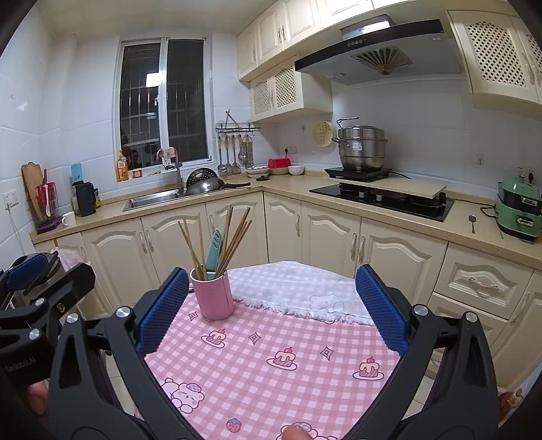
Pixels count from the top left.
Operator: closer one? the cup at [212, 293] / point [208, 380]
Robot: Of the two, the cup at [212, 293] and point [208, 380], the one nearest the camera is point [208, 380].
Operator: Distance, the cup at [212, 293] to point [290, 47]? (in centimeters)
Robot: The real-world distance between the cup at [212, 293] and point [290, 47] is approximately 147.5 cm.
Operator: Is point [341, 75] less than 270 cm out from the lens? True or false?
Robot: true
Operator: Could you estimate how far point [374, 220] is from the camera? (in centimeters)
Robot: The camera is separated from point [374, 220] by 79.9 cm.
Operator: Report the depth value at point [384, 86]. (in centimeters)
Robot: The picture puts point [384, 86] at a depth of 107.7 cm.
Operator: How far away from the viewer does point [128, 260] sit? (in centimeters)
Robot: Point [128, 260] sits 104.9 cm from the camera.
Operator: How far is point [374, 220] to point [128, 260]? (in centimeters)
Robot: The straight-line distance between point [374, 220] and point [128, 260] is 137.2 cm.
